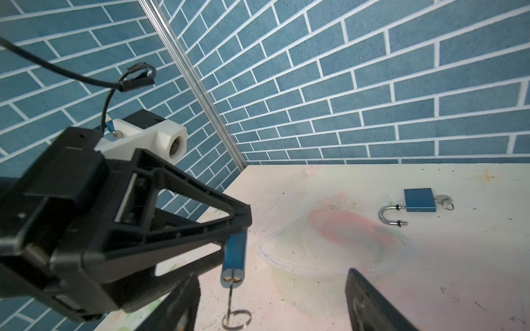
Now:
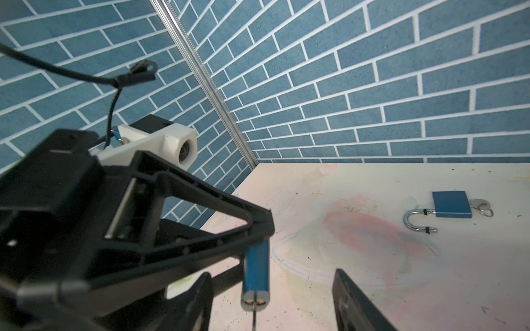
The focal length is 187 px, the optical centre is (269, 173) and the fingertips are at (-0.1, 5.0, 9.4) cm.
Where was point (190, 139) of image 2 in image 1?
[180, 136]
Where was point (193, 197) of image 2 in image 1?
[184, 191]
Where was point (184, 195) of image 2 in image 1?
[176, 189]
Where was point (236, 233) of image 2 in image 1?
[219, 223]
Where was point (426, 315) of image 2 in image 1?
[395, 297]
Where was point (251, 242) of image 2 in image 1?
[231, 230]
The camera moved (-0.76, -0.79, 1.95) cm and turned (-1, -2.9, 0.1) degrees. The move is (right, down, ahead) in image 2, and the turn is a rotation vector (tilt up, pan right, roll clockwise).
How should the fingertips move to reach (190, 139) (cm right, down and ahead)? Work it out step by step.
Same point in image 1: (180, 136)
Lens distortion: small
Corrected for the turn = (180, 136) rotated by (1, 2.9, -0.1) degrees = (191, 134)
Parallax in y = 134 - 139 = -5 px, too small to triangulate
Depth by eye: about 14.5 cm
Right of the camera: about -6.2 cm
Down from the camera: about -2.5 cm
From the fingertips = (right, down, depth) - fingertips = (-6.2, -2.5, 14.5) - (-0.1, 5.0, 9.4) = (-6.1, -7.5, 5.1) cm
Is that point where the fingertips would close? no
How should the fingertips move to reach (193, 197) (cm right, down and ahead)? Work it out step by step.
Same point in image 1: (184, 191)
Lens distortion: small
Corrected for the turn = (184, 191) rotated by (1, 2.9, -0.1) degrees = (195, 188)
Parallax in y = 188 - 197 = -9 px, too small to triangulate
Depth by eye: about 10.4 cm
Right of the camera = (x - centre x) * depth / focal length = (193 - 269) * 10.4 / 187 = -4.2 cm
Down from the camera = (y - centre y) * depth / focal length = (197 - 173) * 10.4 / 187 = 1.3 cm
From the fingertips = (right, down, depth) - fingertips = (-4.2, 1.3, 10.4) - (-0.1, 5.0, 9.4) = (-4.1, -3.7, 1.0) cm
Is that point where the fingertips would close? no
